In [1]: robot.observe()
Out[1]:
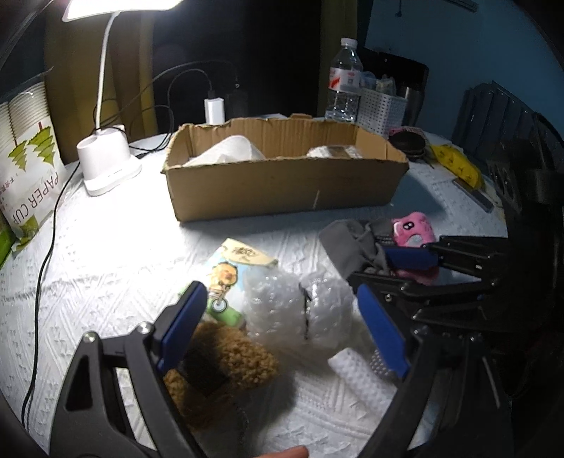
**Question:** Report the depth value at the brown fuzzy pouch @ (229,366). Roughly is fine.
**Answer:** I'd say 4 inches.

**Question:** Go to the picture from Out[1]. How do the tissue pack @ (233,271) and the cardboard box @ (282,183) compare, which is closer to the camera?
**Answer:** The tissue pack is nearer.

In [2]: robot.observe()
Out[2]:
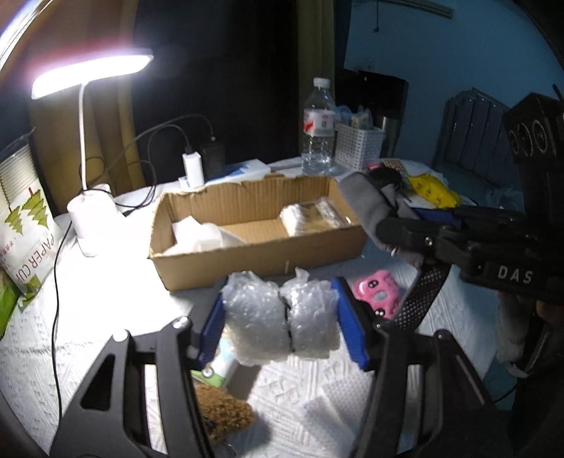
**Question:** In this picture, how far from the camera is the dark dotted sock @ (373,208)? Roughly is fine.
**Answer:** Estimated at 6 inches.

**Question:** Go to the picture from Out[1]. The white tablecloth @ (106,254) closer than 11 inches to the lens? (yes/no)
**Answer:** yes

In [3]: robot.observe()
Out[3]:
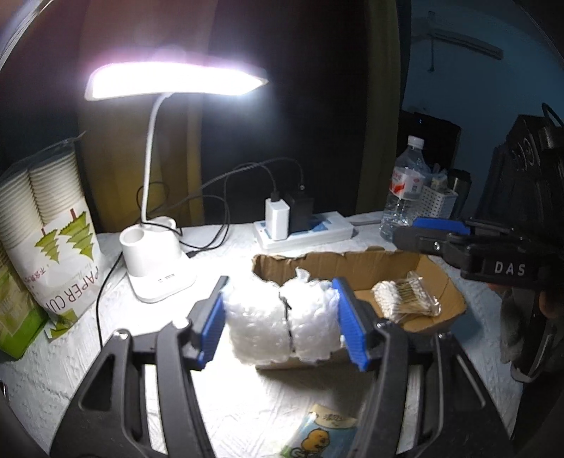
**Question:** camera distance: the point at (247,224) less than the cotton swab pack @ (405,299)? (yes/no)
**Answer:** no

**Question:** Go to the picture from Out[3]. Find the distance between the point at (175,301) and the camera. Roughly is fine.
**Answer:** 10 inches or so.

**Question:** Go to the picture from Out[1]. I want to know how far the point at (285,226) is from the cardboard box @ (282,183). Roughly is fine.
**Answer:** Somewhere around 2 inches.

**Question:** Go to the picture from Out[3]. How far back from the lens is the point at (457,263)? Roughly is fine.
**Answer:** 4 inches, roughly.

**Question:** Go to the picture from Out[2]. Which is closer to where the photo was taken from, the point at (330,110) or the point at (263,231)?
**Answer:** The point at (263,231) is closer.

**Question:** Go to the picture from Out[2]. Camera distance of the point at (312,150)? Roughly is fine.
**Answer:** 17 inches from the camera.

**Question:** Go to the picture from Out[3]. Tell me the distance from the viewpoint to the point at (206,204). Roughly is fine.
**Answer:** Approximately 23 inches.

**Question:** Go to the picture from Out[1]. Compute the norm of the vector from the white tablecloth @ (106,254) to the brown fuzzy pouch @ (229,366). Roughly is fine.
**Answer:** The distance is about 7 inches.

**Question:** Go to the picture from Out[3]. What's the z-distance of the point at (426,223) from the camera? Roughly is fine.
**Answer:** About 7 inches.

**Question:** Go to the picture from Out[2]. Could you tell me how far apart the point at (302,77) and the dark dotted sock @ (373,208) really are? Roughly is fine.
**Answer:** Around 38 inches, point to point.

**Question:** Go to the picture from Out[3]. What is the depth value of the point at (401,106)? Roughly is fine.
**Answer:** 51 inches.

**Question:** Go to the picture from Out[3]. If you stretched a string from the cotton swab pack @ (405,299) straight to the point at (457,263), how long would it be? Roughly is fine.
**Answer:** approx 7 inches

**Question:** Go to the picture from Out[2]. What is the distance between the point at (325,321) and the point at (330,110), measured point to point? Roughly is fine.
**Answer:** I get 16 inches.

